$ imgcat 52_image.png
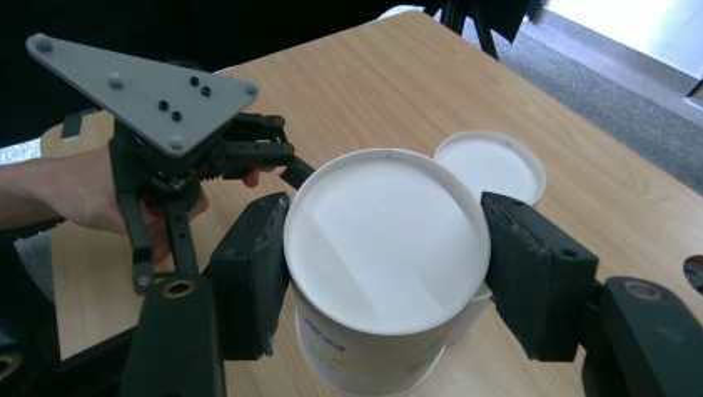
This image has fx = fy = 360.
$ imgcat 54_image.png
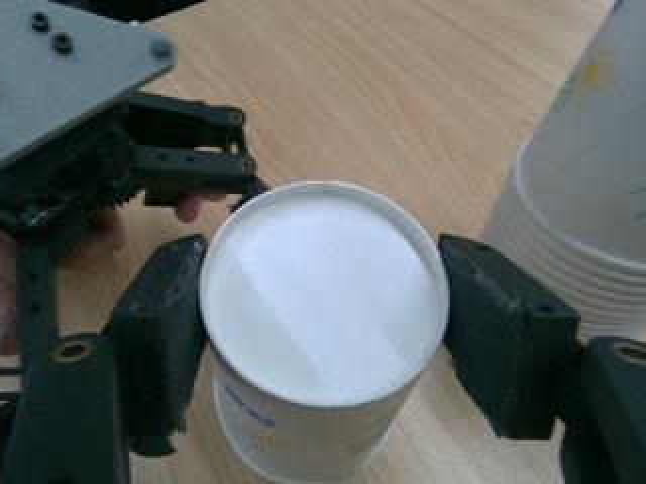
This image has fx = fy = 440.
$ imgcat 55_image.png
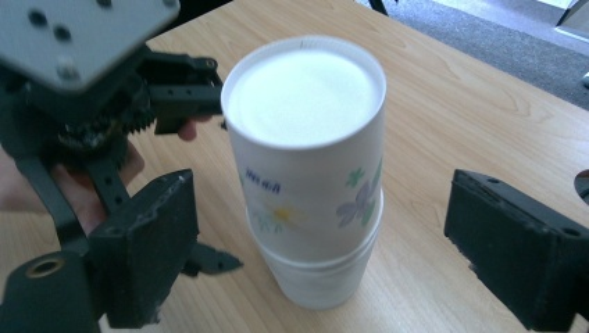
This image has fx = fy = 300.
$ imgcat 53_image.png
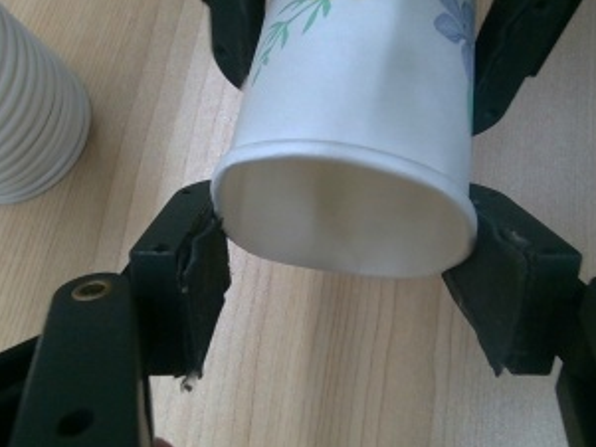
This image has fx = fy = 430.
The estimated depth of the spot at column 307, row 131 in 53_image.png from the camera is 2.7 inches.
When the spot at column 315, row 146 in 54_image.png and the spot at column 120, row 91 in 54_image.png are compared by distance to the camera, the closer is the spot at column 120, row 91 in 54_image.png.
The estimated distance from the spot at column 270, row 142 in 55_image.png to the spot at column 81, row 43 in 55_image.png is 2.8 inches.
